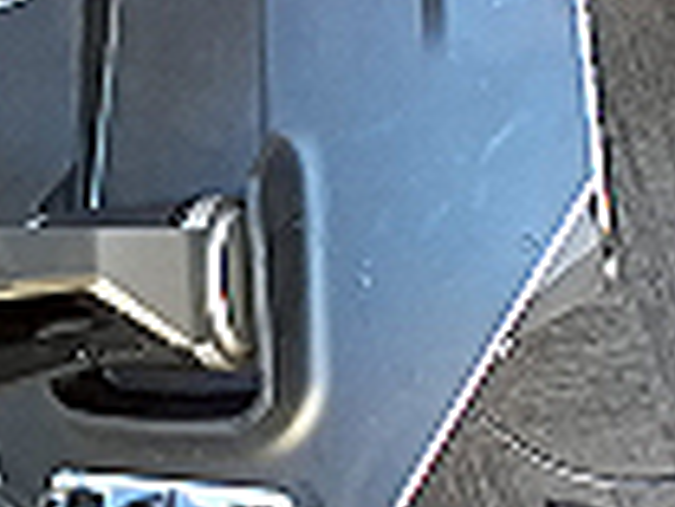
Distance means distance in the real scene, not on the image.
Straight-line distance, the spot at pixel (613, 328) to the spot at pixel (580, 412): 104 millimeters.
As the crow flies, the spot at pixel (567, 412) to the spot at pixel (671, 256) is 207 millimeters.
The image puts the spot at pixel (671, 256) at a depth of 671 millimeters.
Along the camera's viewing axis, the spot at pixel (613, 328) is 685 millimeters out.
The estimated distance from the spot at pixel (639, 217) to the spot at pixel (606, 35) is 206 millimeters.
